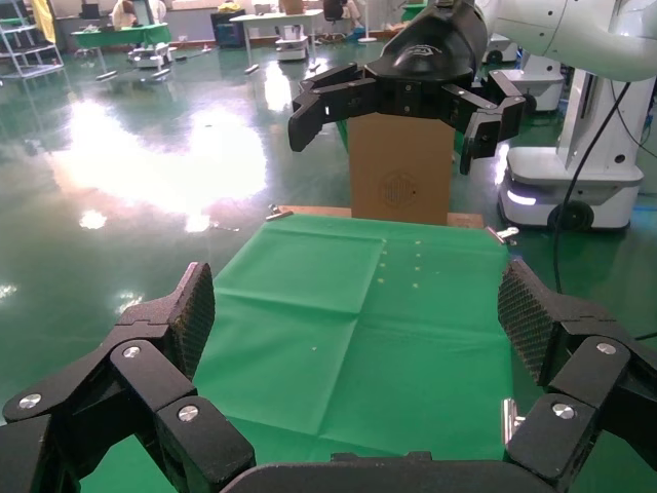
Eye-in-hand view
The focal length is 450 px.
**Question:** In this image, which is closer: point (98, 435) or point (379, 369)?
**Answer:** point (98, 435)

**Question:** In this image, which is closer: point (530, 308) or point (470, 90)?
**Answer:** point (530, 308)

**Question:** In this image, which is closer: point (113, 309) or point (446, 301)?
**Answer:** point (446, 301)

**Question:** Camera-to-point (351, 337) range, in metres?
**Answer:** 0.76 m

